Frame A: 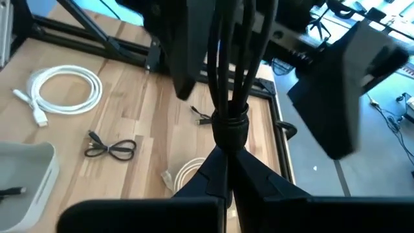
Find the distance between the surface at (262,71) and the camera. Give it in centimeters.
81.4

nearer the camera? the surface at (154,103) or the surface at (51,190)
surface at (51,190)

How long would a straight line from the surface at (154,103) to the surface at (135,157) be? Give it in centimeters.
16.2

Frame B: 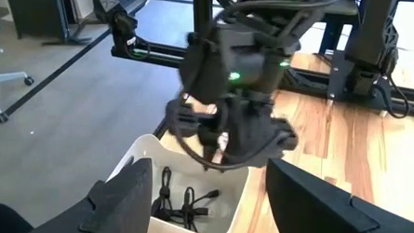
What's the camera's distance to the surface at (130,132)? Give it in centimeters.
181.4

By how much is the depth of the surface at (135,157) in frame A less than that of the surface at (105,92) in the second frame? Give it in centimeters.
164.5

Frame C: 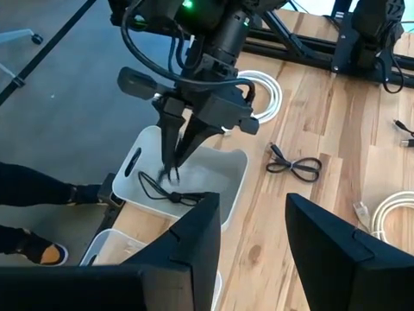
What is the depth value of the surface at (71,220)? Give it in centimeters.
144.7

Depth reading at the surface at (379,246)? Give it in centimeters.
6.1

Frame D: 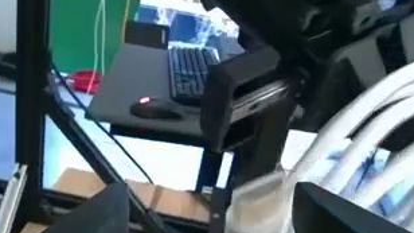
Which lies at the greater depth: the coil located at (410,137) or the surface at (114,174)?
surface at (114,174)

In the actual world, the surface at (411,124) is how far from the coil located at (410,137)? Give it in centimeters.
0.7

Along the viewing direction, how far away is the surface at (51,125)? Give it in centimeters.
67.3

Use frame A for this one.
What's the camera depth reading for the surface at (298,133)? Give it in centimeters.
202.1

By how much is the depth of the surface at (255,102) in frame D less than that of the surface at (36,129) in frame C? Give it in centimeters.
153.1

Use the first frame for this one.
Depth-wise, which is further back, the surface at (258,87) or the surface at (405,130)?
surface at (405,130)

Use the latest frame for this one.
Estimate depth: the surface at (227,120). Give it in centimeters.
21.5

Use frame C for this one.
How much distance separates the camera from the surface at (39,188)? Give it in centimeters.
118.1

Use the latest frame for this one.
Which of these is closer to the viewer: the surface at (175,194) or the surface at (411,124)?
surface at (411,124)

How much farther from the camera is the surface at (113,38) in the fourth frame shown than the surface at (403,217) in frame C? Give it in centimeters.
271.3

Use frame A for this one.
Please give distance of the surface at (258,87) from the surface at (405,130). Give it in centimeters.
307.1

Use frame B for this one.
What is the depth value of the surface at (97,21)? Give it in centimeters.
300.5

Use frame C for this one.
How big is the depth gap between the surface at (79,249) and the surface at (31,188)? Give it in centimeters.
23.1

